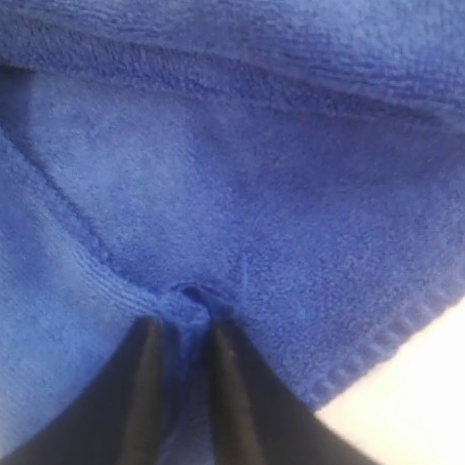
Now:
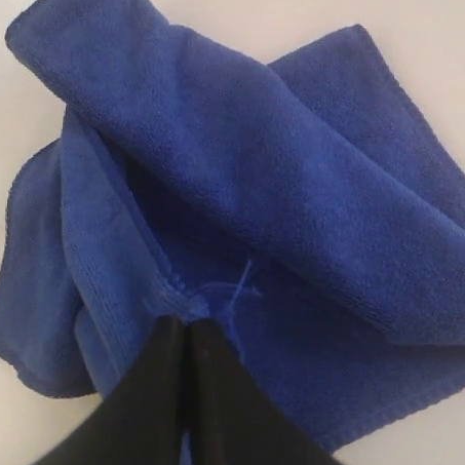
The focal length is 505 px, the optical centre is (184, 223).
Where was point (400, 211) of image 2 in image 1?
out of view
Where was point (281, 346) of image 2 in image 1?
[264, 205]
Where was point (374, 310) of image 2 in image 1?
[406, 77]
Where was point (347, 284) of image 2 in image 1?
[339, 47]
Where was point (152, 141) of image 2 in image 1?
out of view
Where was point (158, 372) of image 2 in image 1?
on the gripper
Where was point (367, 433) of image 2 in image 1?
[455, 301]
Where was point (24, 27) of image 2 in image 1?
out of view
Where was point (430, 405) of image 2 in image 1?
out of view
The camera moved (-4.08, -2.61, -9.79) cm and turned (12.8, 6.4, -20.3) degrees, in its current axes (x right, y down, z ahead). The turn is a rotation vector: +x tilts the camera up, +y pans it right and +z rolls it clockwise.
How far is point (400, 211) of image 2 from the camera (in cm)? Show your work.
In image 1: out of view, so can't triangulate
Estimated depth: about 21.2 cm
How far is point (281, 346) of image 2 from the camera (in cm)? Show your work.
In image 1: (264, 205)
Lens distortion: small
Corrected for the turn = (264, 205) rotated by (-12.8, -6.4, 20.3) degrees = (190, 336)
Parallax in x = 190 - 281 = -91 px
Pixels from centre = 190 - 184 = 6 px
Depth = (focal length * move right - pixels from centre * move ahead) / parallax = (505 * (-4.08) - 6 * (-9.79)) / (-91) = (-2060.4 - (-58.74)) / (-91) = -2001.66 / (-91) = 22.0 cm
